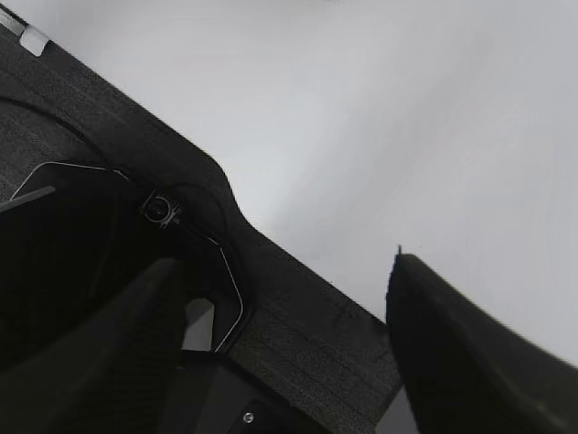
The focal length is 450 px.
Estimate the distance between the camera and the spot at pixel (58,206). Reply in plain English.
The spot at pixel (58,206) sits about 72cm away.
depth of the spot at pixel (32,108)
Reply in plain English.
It's 98cm away.
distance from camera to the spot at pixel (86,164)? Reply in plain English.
About 92cm.
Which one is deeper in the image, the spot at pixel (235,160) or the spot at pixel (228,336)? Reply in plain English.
the spot at pixel (228,336)
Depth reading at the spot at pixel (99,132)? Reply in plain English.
98cm or so.
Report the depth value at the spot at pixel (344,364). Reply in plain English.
99cm or so.
